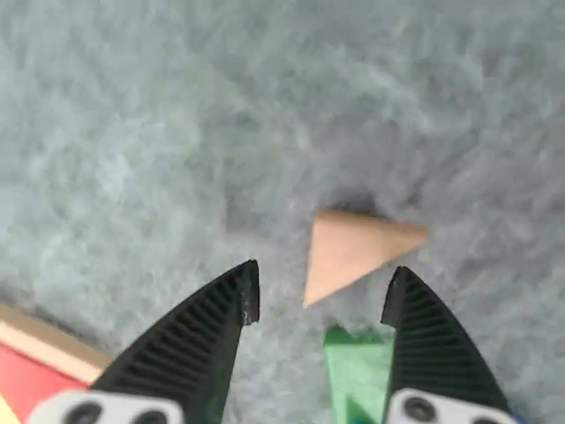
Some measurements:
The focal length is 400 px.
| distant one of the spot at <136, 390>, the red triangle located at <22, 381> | The red triangle located at <22, 381> |
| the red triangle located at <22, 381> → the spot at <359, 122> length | 0.17m |
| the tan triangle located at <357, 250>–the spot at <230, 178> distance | 0.05m |
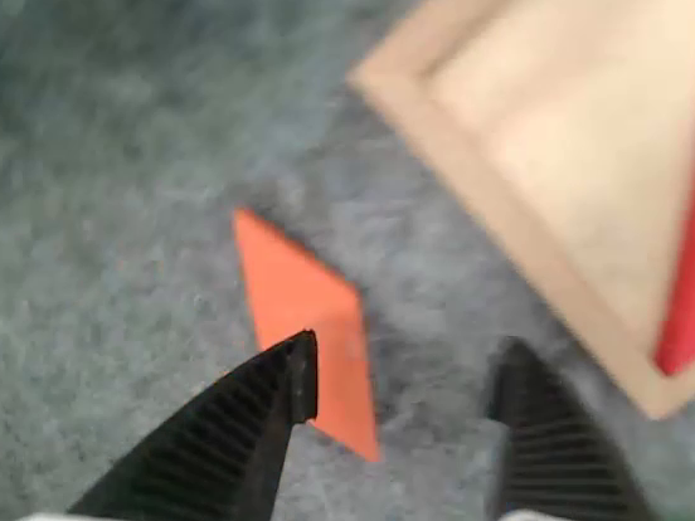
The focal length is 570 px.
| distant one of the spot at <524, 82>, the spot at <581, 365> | The spot at <581, 365> |
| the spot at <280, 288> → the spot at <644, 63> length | 0.10m |
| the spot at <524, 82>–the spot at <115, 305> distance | 0.11m |
